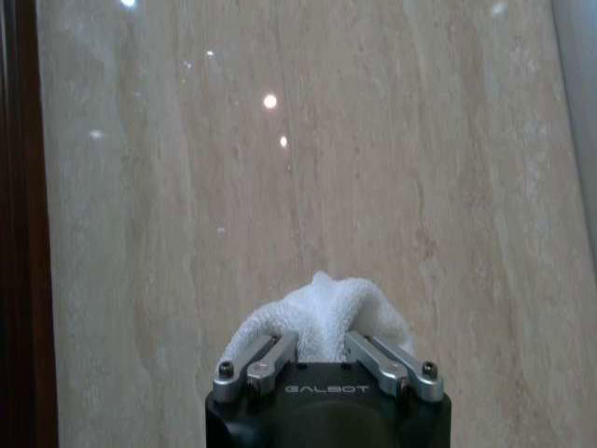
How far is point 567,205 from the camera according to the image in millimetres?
233

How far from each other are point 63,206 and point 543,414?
0.421 meters

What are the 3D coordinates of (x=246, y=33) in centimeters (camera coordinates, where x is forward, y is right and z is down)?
(26.7, -4.7, -13.2)

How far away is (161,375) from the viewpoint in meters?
0.255

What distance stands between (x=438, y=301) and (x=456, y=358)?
35mm

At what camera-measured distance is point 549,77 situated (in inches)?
9.43

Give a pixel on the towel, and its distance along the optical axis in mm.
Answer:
(323, 314), 164 mm

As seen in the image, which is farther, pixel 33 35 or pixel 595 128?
pixel 33 35

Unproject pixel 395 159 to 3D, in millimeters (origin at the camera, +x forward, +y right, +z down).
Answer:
(247, 79, -44)

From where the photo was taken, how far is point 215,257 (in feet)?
0.842

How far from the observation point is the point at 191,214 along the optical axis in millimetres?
261

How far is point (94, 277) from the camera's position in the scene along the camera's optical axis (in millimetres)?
266

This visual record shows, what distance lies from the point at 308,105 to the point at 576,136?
0.213m

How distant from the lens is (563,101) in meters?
0.237

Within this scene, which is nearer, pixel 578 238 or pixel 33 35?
pixel 578 238

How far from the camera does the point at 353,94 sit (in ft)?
0.833

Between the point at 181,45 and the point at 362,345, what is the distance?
252mm
